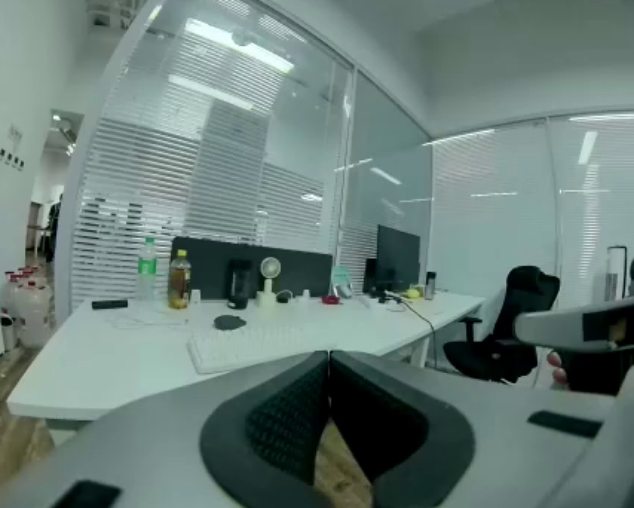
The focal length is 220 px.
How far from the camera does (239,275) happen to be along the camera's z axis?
839mm

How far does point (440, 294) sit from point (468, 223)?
30.18 inches

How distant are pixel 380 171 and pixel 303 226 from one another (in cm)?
80.9

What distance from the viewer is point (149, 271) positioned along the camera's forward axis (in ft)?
2.141

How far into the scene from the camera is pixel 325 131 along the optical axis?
4.067 feet

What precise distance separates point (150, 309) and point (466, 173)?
8.539 ft

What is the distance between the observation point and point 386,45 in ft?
5.212

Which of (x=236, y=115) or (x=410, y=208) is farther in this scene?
(x=410, y=208)

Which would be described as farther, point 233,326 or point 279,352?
point 233,326

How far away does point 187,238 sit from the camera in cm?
78.0

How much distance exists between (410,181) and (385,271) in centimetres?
97.9

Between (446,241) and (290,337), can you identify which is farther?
(446,241)

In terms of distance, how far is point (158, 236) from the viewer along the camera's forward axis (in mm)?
766

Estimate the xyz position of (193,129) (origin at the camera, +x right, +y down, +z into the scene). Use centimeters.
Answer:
(-52.7, -52.0, 80.8)

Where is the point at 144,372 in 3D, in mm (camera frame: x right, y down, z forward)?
(-323, 224, 339)

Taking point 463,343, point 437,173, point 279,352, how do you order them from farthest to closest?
point 437,173, point 463,343, point 279,352

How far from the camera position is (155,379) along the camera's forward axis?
0.328 m

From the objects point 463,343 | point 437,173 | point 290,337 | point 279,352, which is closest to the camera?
point 279,352

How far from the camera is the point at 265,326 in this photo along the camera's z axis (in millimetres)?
716

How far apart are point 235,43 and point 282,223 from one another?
97.5cm

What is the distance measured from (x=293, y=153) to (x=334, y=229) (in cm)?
49.0

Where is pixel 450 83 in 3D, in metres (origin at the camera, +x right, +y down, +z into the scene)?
(1.558, -1.991, 1.974)

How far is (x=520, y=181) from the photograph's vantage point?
1553 millimetres
